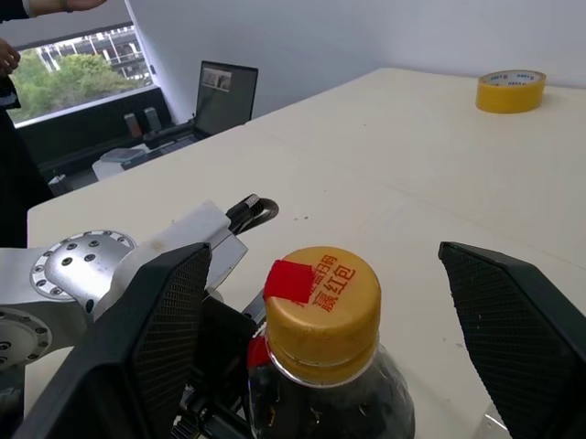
**Question:** Depth check: which is nearer the camera, the spot at pixel (277,114) or the bottle at pixel (325,367)?
**Answer:** The bottle at pixel (325,367)

**Question:** By how much does the camera's distance to the spot at pixel (406,201) exceed its distance to the yellow cap at pixel (322,296)?
**Answer:** 30.3 centimeters

**Question:** Verify: the spot at pixel (59,321) has smaller depth from the camera than the spot at pixel (322,176). Reply YES or NO.
**Answer:** YES

**Question:** For the spot at pixel (468,290) and the spot at pixel (523,104), which is farther from the camera?
**Answer:** The spot at pixel (523,104)

**Question:** Compute the norm of the vector from the bottle at pixel (325,367) to the spot at pixel (59,321).
**Answer:** 17.4 centimeters

**Question:** Measure how far the spot at pixel (406,201) and the yellow cap at pixel (322,296) are from each other.
**Answer:** 32.8 centimeters

